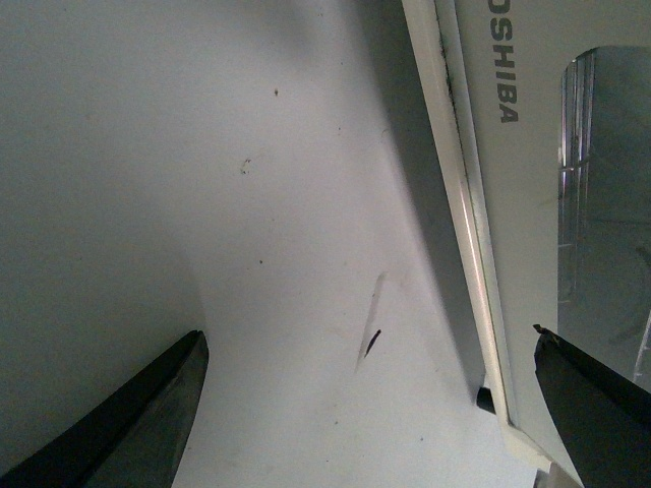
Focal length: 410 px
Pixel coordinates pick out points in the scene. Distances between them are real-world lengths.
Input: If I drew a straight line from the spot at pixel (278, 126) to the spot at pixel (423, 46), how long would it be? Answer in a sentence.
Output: I get 4.5 cm.
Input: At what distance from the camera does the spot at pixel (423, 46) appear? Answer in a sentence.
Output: It's roughly 10.9 cm from the lens.
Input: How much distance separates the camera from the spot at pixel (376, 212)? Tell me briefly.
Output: Depth: 16.2 cm.
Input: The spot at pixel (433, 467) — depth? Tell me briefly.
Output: Estimated at 26.0 cm.
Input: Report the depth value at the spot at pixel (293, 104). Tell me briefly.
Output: Somewhere near 11.7 cm.
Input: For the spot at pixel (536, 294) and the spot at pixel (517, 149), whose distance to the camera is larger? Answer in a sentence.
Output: The spot at pixel (536, 294) is further away.
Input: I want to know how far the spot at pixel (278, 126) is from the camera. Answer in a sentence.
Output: It's 11.4 cm away.
